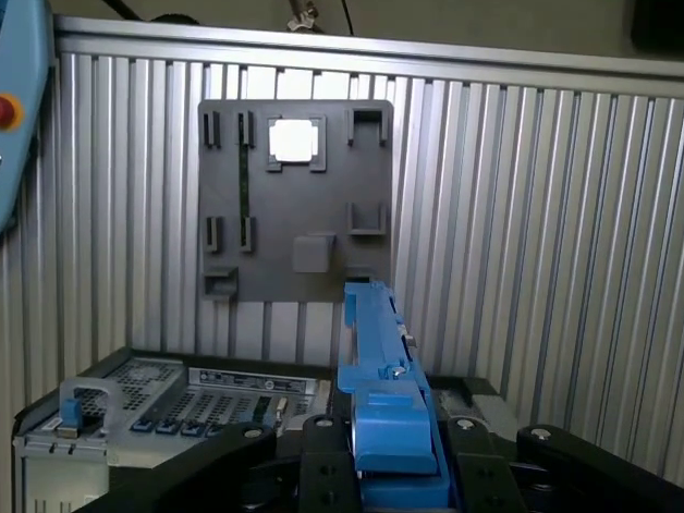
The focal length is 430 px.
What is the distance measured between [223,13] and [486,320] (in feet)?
3.852

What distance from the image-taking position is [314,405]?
17.78 inches

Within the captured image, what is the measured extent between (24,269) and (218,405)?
0.272 metres

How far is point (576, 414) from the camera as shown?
1.631ft

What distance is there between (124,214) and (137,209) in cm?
1.5

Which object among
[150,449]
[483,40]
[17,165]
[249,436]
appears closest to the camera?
[249,436]

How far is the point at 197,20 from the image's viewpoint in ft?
4.016

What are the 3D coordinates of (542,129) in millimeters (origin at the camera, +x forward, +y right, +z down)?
(467, 219, -139)

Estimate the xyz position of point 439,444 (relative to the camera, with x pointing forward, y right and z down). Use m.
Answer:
(0.110, 0.025, 0.049)

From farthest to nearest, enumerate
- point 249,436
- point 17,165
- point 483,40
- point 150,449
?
point 483,40, point 17,165, point 150,449, point 249,436

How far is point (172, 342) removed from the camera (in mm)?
484

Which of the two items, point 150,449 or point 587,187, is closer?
point 150,449

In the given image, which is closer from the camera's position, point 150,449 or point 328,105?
point 150,449

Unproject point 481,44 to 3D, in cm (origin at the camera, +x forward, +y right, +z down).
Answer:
(124.4, 40.5, -61.4)

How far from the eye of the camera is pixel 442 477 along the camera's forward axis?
101 millimetres

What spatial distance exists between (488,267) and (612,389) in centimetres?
20.8

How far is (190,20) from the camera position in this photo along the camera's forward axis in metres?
1.184

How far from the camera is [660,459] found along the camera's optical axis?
19.86 inches

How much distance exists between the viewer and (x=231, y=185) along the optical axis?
46.3cm

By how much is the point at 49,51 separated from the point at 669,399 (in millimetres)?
772

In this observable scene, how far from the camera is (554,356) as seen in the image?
490 millimetres

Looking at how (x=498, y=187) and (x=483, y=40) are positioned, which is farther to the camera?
(x=483, y=40)

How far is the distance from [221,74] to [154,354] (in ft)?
1.042
